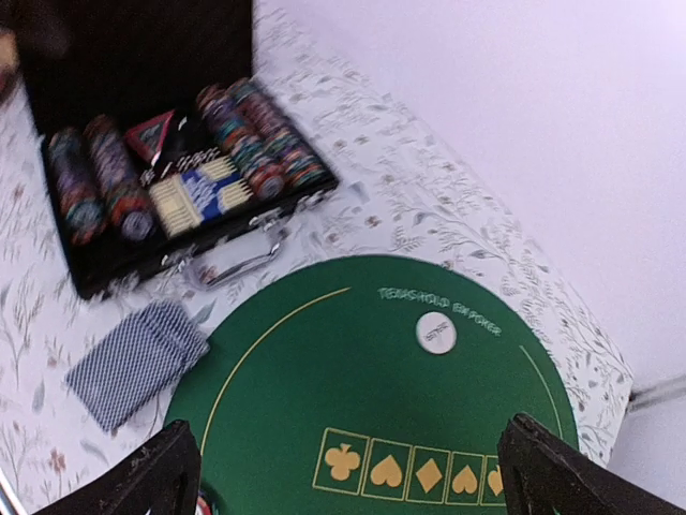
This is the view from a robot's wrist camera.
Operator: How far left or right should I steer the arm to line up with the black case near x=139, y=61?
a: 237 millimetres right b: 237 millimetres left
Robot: b
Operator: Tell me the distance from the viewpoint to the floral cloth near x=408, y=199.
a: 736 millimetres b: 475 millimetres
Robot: b
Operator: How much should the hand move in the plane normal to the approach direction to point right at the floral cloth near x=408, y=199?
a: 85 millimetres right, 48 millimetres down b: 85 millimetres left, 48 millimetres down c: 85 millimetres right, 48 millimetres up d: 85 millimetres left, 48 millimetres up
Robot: a
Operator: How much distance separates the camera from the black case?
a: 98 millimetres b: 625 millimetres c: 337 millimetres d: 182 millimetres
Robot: c
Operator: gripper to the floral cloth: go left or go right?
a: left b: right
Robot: b
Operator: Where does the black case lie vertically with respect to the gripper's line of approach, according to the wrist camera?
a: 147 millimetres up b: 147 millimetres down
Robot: a
